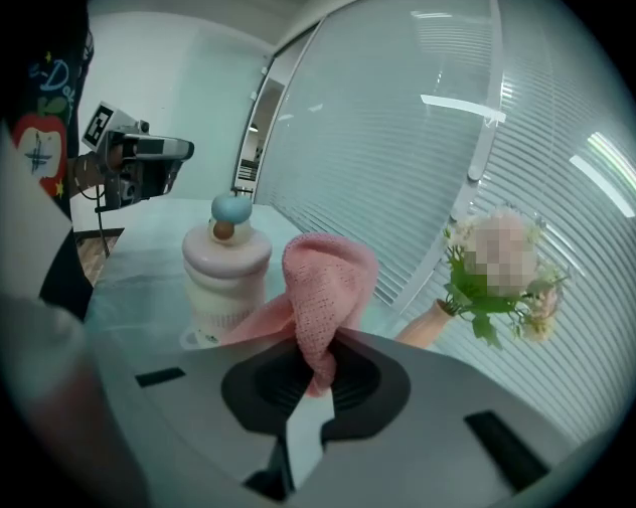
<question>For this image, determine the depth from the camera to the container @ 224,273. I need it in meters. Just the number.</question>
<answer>0.085</answer>
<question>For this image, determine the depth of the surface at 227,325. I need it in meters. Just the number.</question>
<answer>0.116</answer>
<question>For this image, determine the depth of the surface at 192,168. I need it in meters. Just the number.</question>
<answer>1.265</answer>
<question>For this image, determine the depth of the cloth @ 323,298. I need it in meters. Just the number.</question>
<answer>0.092</answer>
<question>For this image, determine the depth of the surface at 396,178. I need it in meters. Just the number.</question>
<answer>0.352</answer>
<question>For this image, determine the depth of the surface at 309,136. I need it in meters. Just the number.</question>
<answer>0.584</answer>
